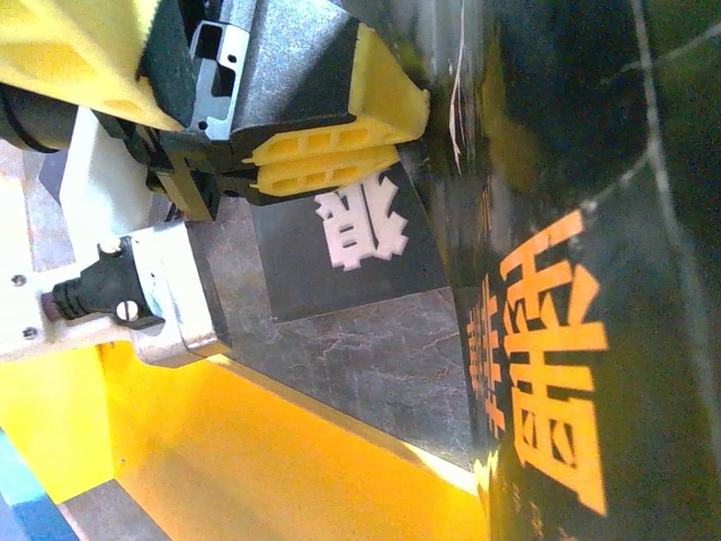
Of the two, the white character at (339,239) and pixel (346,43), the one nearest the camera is pixel (346,43).
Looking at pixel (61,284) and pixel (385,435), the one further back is pixel (385,435).
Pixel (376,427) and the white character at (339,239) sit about 10.4 cm from each other.
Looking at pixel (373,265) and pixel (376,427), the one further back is pixel (376,427).
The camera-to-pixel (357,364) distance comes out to 24.0 cm.
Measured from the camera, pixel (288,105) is 12.9 cm away.
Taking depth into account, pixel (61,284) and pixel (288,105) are 8.4 cm apart.
